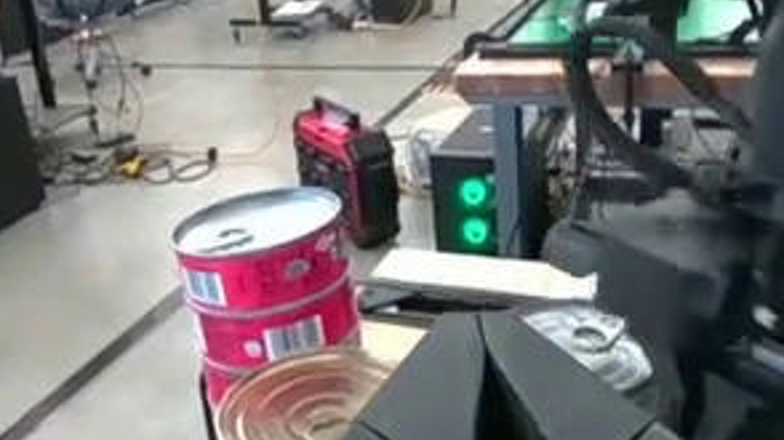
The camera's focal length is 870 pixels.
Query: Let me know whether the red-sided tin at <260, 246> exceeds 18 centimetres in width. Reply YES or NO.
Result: NO
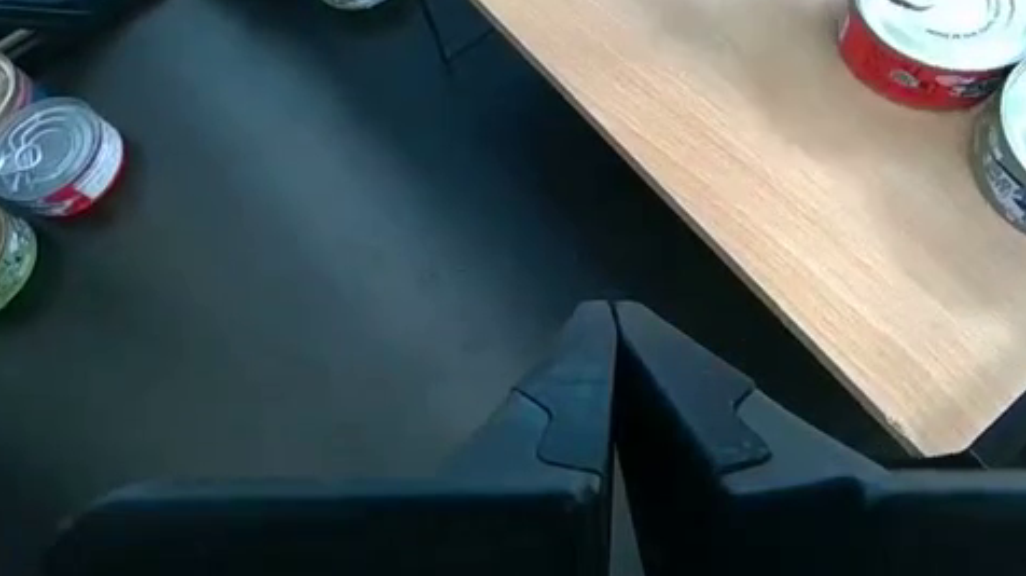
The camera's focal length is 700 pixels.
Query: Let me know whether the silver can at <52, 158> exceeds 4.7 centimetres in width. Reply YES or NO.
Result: YES
